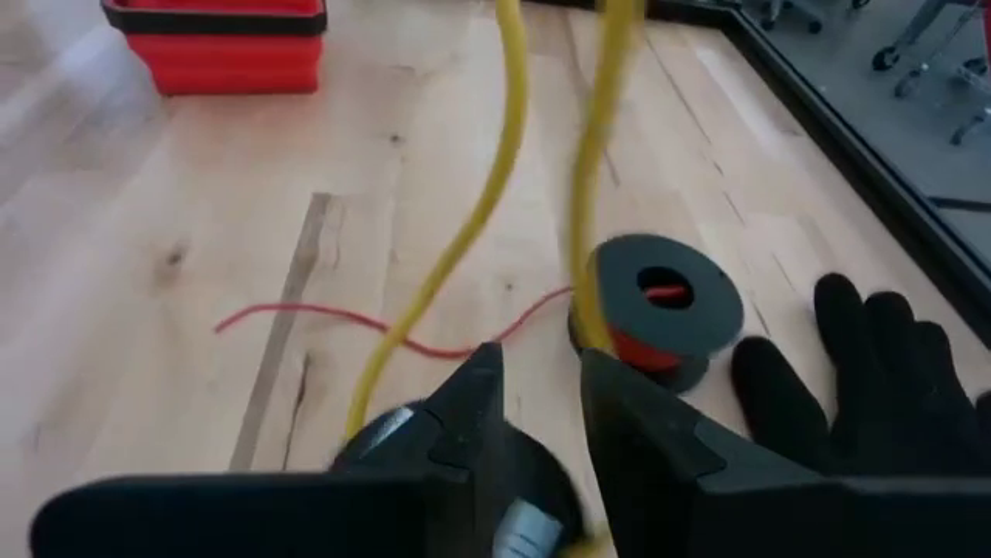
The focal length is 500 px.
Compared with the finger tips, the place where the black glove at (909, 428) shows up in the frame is lower.
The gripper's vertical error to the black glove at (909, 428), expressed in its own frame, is 7.0 centimetres down.
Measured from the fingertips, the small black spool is 10.5 centimetres away.
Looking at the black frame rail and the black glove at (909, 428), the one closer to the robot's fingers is the black glove.
